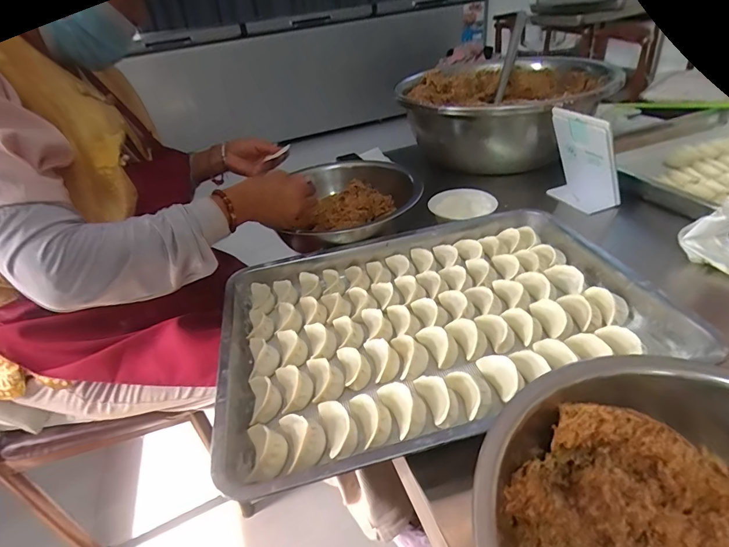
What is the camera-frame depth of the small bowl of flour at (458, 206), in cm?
69.9
